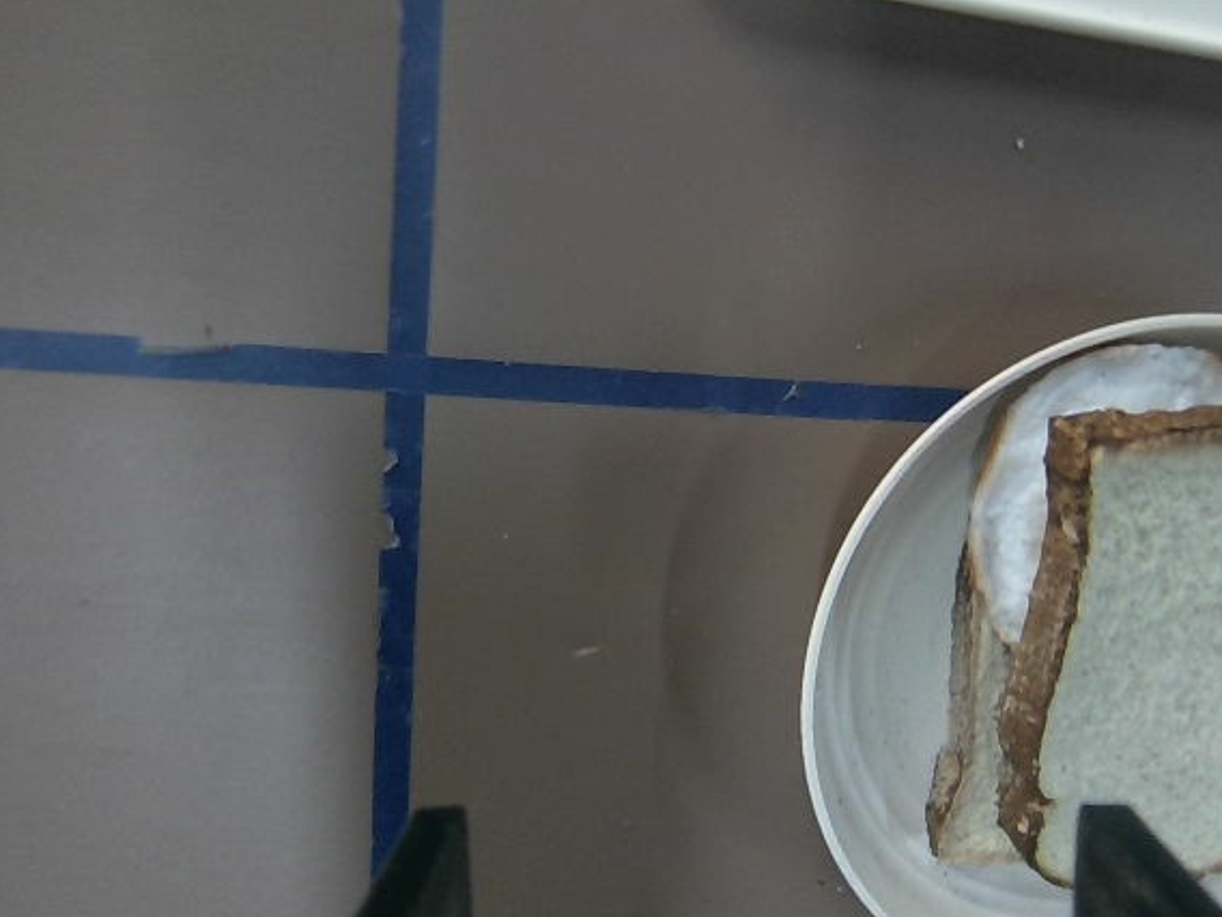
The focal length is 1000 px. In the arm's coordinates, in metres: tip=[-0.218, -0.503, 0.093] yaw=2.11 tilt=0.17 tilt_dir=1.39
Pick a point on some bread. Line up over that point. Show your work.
Bread: pixel (1188, 674)
Going straight down, the gripper lands at: (675, 590)
Gap right in the image ≈ 0.125 m
Gap up in the image ≈ -0.014 m
Image right, in the arm's axes = (cos(yaw), sin(yaw)) = (cos(2.11), sin(2.11)) = (-0.513, 0.858)
Image up, in the arm's axes = (-sin(yaw), cos(yaw)) = (-0.858, -0.513)
Move = gap right × image right + gap up × image up = 0.125 × (-0.513, 0.858) + (-0.014) × (-0.858, -0.513) = (-0.052, 0.114) m
New position = tip + move = (-0.218, -0.503) + (-0.052, 0.114) = (-0.270, -0.389) m
Length of the move = √((-0.052)² + 0.114²) = 0.125 m
Lined up to begin with (within 0.02 m)? 0.125 ≥ 0.02, so no
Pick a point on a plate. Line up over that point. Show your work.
Plate: pixel (874, 711)
Going straight down, the gripper lands at: (675, 590)
Gap right in the image ≈ 0.055 m
Gap up in the image ≈ -0.036 m
Image right, in the arm's axes = (cos(yaw), sin(yaw)) = (cos(2.11), sin(2.11)) = (-0.513, 0.858)
Image up, in the arm's axes = (-sin(yaw), cos(yaw)) = (-0.858, -0.513)
Move = gap right × image right + gap up × image up = 0.055 × (-0.513, 0.858) + (-0.036) × (-0.858, -0.513) = (0.003, 0.066) m
New position = tip + move = (-0.218, -0.503) + (0.003, 0.066) = (-0.215, -0.437) m
Length of the move = √(0.003² + 0.066²) = 0.066 m
Lined up to begin with (within 0.02 m)? 0.066 ≥ 0.02, so no
